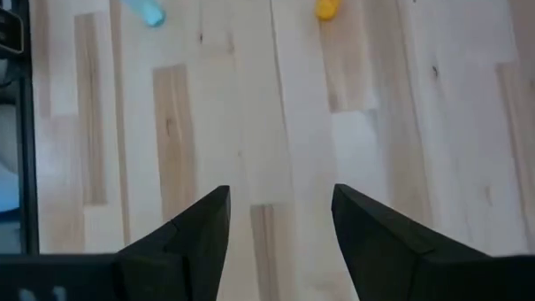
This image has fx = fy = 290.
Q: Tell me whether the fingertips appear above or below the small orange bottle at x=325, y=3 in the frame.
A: Below
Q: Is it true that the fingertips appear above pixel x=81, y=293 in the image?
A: Yes
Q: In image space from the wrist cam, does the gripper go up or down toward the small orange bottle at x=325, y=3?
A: Up
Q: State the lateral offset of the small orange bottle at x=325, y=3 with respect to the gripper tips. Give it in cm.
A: Right: 5 centimeters
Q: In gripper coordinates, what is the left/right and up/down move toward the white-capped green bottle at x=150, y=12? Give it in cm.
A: Left: 12 centimeters and up: 8 centimeters
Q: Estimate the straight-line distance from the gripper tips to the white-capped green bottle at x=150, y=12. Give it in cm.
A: 26 centimeters
